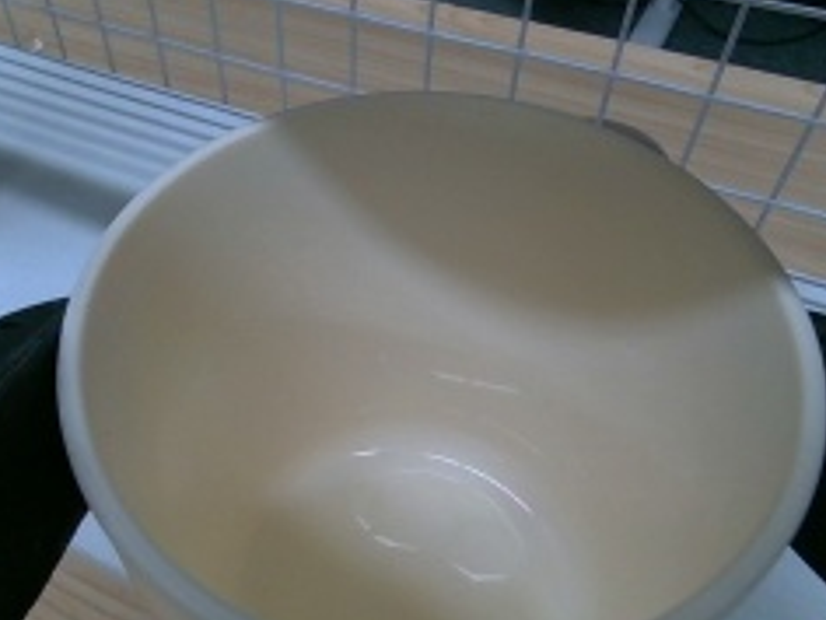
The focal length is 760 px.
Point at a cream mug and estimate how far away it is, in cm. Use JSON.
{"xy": [439, 387], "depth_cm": 14.1}
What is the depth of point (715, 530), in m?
0.09
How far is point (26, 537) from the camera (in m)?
0.08
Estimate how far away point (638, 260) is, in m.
0.10
